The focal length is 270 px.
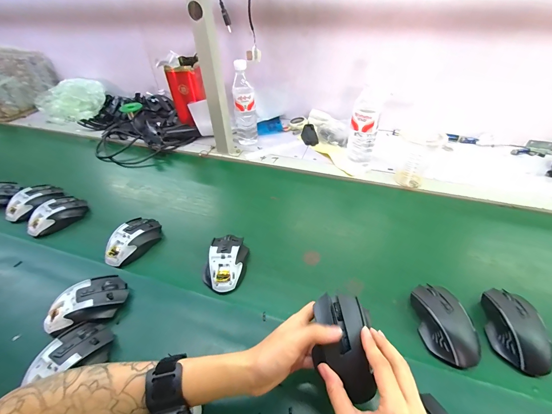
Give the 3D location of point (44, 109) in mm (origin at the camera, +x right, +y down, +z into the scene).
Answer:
(-891, -376, 1060)

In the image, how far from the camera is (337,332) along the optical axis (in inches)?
11.48

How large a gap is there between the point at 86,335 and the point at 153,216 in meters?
0.278

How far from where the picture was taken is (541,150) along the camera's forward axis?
768mm

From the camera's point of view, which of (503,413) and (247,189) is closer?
(503,413)

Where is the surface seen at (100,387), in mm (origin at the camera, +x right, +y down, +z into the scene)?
(-178, 182, 278)

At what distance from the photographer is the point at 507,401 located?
13.23 inches

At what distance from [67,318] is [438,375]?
529 mm

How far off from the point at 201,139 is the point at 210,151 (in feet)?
0.286

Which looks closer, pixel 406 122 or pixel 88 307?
pixel 88 307

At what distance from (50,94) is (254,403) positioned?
4.167 ft

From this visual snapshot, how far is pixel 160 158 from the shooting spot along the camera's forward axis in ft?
2.700

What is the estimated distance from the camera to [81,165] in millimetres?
827

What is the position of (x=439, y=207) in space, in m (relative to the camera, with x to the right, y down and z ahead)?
(0.377, 0.001, 0.634)

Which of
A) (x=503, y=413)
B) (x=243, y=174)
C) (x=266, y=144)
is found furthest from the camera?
(x=266, y=144)

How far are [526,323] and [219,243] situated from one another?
1.566 ft

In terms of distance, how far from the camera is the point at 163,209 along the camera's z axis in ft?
2.081

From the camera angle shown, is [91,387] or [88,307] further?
[88,307]

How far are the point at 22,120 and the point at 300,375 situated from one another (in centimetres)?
129.2

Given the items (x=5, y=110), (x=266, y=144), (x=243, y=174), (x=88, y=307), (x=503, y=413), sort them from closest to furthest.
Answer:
(x=503, y=413), (x=88, y=307), (x=243, y=174), (x=266, y=144), (x=5, y=110)

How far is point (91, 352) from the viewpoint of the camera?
36.9 cm

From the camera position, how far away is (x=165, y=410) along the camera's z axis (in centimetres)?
28.0

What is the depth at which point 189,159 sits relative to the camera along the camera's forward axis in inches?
32.14
